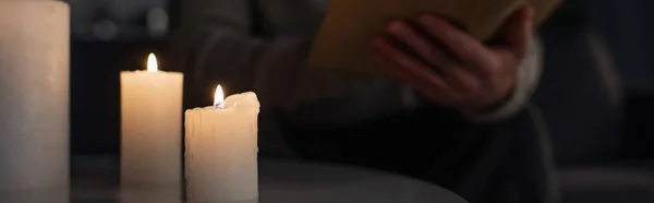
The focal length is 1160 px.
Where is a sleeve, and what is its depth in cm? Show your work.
Pixel: (520, 88)
Endpoints: (492, 121), (542, 50)
Size in pixels = √((542 − 492)² + (121 − 50)²) = 87 px
True size ≈ 10.2 cm
Distance from the camera = focal length × true size / size in pixels = 1160 × 10.2 / 87 = 136.0 cm
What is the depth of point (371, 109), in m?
1.468
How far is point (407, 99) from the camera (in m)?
1.466
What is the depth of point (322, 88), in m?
1.386
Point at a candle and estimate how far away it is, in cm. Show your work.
Pixel: (150, 128)
Endpoints: (150, 188), (152, 54)
Size in pixels = √((152 − 150)² + (188 − 54)²) = 134 px
True size ≈ 12.3 cm
Distance from the camera = focal length × true size / size in pixels = 1160 × 12.3 / 134 = 106.5 cm
